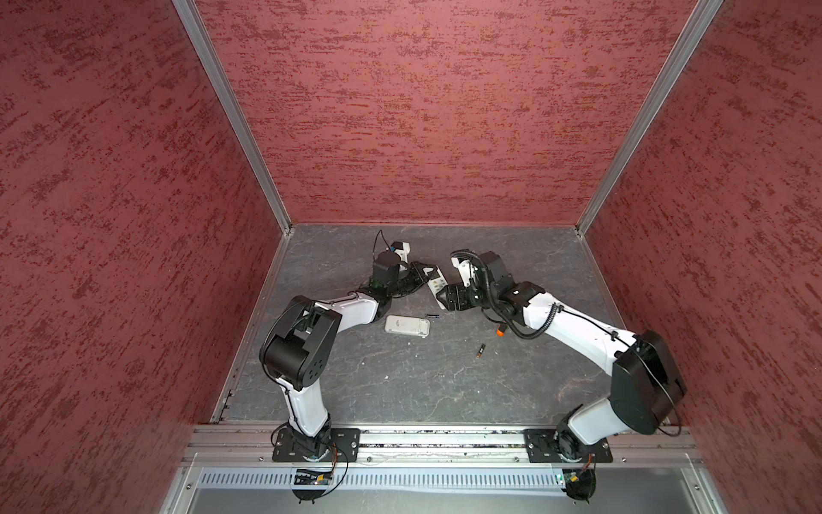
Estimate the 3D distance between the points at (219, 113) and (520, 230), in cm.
107.5
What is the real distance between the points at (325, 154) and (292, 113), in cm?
15.2
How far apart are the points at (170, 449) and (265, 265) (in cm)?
58.8
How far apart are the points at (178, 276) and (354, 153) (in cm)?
59.8
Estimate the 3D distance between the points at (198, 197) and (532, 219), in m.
1.124
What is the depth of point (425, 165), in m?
1.052
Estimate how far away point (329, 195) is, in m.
1.165
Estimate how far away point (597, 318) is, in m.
0.522
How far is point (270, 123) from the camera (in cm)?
95.1
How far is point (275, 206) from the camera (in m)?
1.191
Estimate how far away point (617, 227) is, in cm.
107.8
